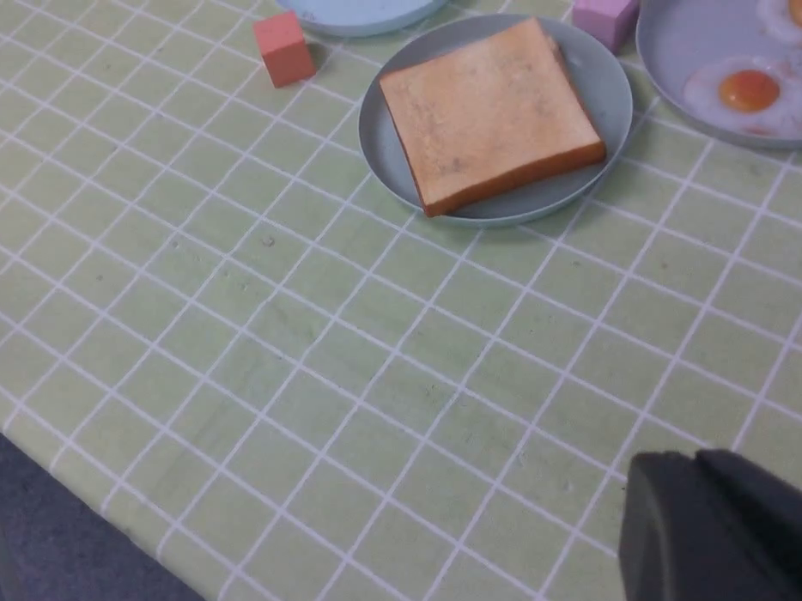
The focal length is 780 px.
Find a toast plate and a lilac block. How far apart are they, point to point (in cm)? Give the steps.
Toast plate: pixel (599, 78), depth ≈ 55.6 cm
Lilac block: pixel (615, 27), depth ≈ 55.5 cm
Difference across the image ≈ 3.8 cm
Depth difference = 55.6 - 55.5 = 0.1 cm
Straight-line distance = sqrt(difference across the image^2 + depth difference^2) = sqrt(3.8^2 + 0.1^2) = 3.8 cm
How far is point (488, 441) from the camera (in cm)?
45.0
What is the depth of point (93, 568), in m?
1.194
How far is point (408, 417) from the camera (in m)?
0.465
